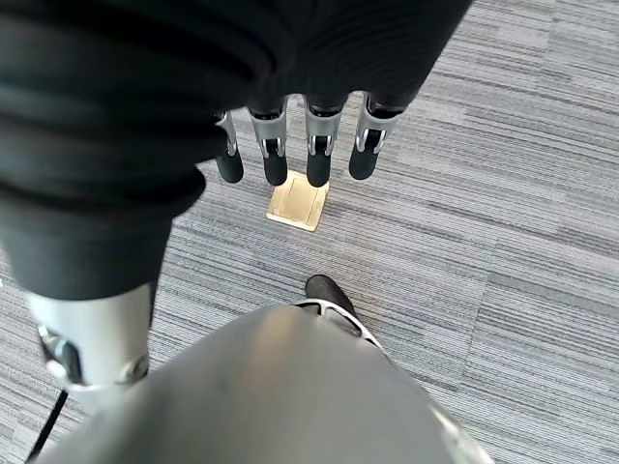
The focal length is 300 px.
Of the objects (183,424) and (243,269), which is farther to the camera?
(243,269)

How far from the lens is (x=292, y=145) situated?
577 millimetres

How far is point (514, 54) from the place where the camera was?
1.773ft

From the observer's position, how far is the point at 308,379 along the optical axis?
0.131 metres

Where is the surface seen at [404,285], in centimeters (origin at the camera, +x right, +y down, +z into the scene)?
(19.6, 7.0, 53.7)

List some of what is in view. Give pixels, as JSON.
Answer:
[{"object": "brass floor plate", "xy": [298, 205]}]

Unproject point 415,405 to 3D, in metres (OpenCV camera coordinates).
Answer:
(0.059, 0.077, 0.147)

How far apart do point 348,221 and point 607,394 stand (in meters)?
0.517

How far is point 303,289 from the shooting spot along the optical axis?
0.555 metres

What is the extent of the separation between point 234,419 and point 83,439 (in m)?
0.044

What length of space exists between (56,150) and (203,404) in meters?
0.090

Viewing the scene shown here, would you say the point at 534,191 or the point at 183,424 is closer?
the point at 183,424

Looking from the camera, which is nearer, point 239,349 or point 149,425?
point 149,425

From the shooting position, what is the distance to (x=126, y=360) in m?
0.071

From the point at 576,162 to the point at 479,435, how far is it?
49.1 cm

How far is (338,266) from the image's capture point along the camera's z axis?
55.1cm

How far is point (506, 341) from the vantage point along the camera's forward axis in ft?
1.694

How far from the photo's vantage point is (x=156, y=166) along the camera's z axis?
2.05 inches
